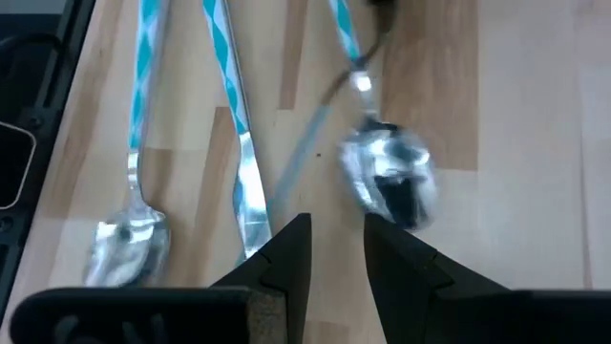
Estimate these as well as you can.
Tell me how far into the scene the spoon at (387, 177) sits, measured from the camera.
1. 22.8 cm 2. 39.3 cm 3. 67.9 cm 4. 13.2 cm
4. 13.2 cm
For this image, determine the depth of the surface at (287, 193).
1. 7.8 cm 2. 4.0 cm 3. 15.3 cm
3. 15.3 cm
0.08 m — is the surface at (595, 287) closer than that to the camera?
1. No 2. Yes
1. No
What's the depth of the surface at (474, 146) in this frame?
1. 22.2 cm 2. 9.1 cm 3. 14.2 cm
3. 14.2 cm
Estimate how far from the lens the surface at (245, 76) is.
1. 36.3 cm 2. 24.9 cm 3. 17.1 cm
3. 17.1 cm
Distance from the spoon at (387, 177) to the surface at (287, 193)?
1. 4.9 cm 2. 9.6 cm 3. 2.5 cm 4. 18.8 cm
1. 4.9 cm
